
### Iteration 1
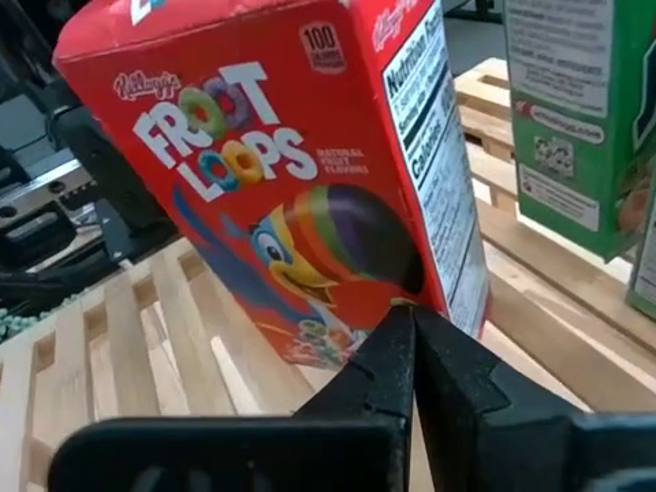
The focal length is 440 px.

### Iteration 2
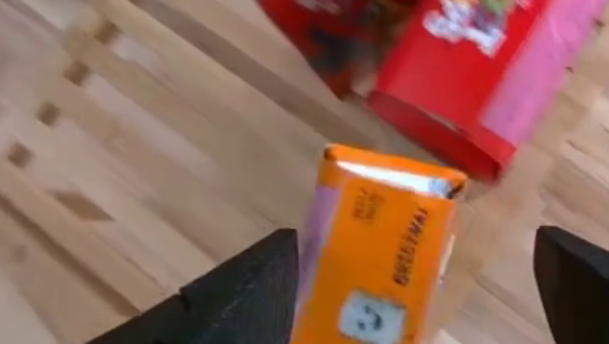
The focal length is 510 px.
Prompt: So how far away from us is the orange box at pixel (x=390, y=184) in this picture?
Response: 112mm

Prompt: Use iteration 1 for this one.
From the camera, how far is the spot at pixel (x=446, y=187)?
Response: 102mm

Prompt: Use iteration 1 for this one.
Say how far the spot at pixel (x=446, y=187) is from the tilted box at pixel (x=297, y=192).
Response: 35mm

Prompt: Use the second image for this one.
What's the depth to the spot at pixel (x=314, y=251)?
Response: 115mm

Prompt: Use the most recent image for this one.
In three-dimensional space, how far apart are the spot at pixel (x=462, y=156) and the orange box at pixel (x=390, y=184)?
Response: 24mm

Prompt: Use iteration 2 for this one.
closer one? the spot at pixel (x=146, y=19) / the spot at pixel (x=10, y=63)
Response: the spot at pixel (x=146, y=19)

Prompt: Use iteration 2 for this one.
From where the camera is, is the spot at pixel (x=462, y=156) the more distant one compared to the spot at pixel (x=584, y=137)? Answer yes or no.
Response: no

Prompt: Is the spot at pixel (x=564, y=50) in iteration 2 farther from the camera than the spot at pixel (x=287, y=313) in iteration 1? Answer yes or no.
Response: no

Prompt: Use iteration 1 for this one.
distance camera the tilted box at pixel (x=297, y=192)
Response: 96mm

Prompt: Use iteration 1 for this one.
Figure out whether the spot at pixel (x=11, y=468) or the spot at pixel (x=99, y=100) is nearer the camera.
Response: the spot at pixel (x=99, y=100)

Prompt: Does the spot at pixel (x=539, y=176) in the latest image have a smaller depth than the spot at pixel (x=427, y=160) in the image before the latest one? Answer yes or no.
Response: no

